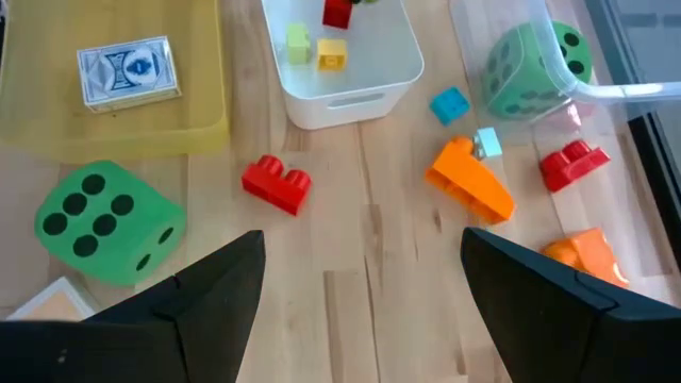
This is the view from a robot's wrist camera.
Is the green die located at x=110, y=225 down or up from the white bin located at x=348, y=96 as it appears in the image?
down

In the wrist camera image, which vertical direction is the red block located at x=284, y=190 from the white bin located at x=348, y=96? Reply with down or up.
down

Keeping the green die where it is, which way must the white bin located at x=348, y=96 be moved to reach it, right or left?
left

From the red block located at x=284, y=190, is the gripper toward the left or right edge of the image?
right

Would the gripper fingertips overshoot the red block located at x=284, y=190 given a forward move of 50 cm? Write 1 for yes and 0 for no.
1

